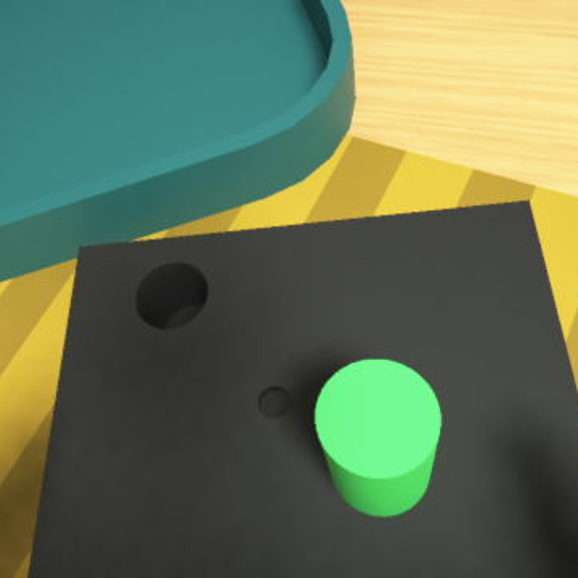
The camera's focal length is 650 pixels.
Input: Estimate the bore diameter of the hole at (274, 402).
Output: 0.8cm.
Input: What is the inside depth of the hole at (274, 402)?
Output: 0.3cm.
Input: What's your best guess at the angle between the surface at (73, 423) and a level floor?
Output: 0 deg.
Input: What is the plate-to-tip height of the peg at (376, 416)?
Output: 3.6cm.
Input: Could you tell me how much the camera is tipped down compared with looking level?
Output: 60 deg.
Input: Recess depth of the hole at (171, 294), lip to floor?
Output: 2.6cm.
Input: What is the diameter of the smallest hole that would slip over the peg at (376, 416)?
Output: 2.2cm.
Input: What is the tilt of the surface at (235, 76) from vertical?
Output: 90 deg.
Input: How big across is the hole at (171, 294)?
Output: 2.1cm.
